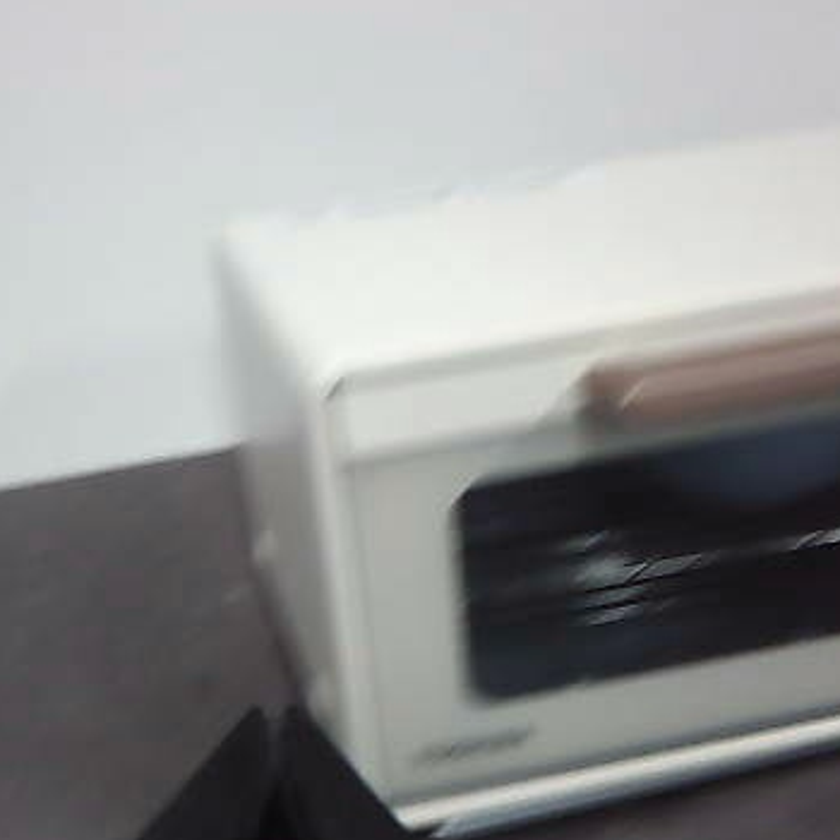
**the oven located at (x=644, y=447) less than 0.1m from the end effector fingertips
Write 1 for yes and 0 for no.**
0

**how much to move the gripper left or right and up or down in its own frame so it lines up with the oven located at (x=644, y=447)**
0.113m right, 0.040m down

